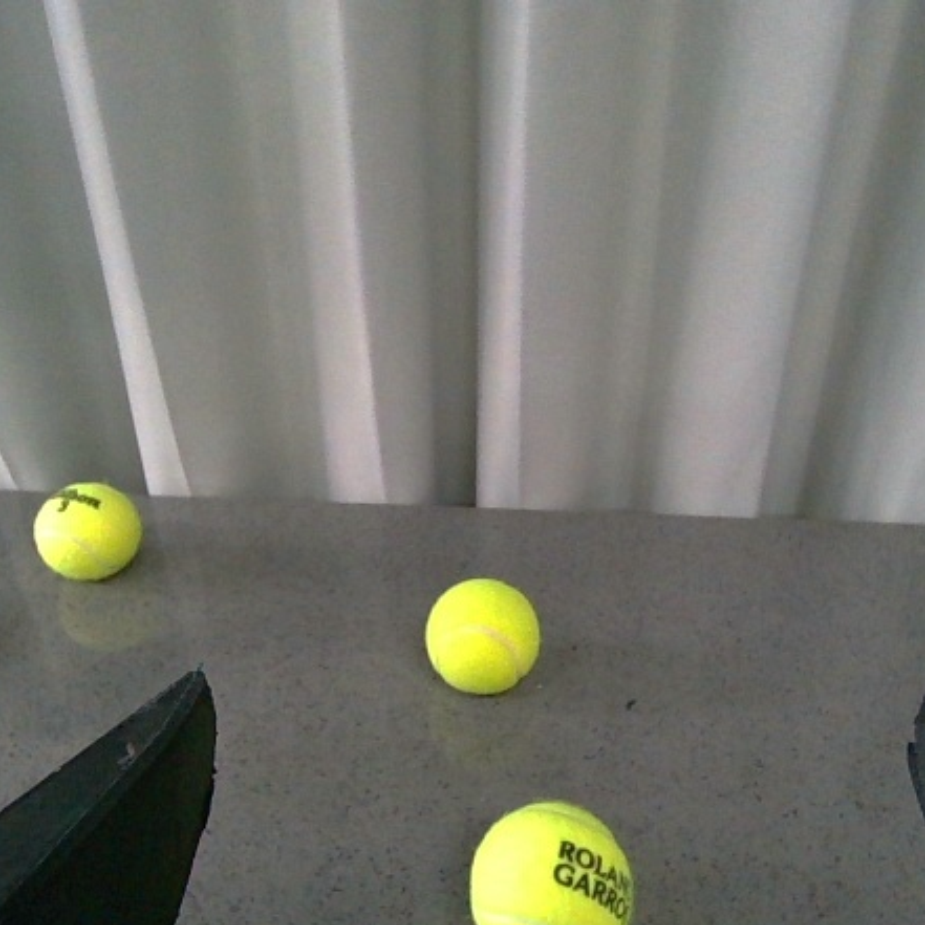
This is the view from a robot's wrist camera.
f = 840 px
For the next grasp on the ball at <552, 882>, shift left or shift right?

Right.

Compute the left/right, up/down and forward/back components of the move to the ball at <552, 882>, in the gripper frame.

Right 0.8 in, down 8.8 in and forward 5.4 in.

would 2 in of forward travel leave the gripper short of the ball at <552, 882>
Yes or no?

yes

